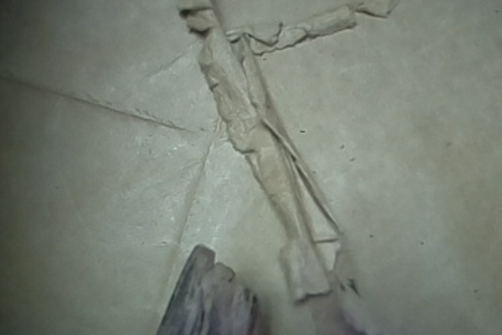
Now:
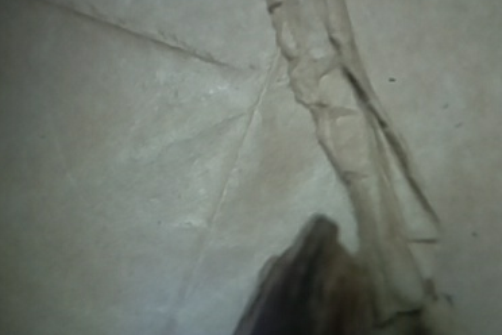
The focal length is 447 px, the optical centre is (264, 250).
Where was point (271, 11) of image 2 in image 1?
[212, 90]
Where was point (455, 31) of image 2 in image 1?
[343, 97]
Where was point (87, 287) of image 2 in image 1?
[92, 292]
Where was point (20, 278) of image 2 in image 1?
[43, 290]
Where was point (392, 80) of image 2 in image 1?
[302, 131]
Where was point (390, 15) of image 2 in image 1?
[297, 89]
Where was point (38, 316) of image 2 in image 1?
[57, 317]
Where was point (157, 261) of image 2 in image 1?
[143, 270]
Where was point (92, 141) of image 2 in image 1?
[92, 188]
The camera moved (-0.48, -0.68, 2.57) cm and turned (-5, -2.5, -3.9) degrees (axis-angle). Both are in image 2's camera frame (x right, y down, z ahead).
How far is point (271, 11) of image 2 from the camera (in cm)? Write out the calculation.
Same point in image 1: (212, 90)
Lens distortion: too large to triangulate
Depth by eye ≈ 6.1 cm
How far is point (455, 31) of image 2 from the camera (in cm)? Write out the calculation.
Same point in image 1: (343, 97)
Lens distortion: too large to triangulate
Depth by eye ≈ 6.2 cm
